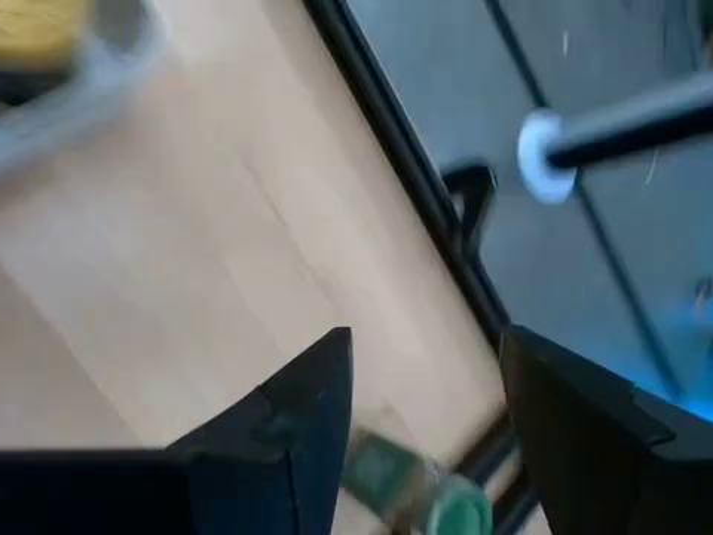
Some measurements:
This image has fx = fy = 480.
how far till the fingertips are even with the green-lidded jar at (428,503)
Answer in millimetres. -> approx. 100 mm
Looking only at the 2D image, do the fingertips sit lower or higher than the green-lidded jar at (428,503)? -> higher
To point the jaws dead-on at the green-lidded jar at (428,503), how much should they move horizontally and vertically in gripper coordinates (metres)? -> 0.015 m to the right, 0.152 m down
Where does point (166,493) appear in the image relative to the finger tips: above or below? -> below
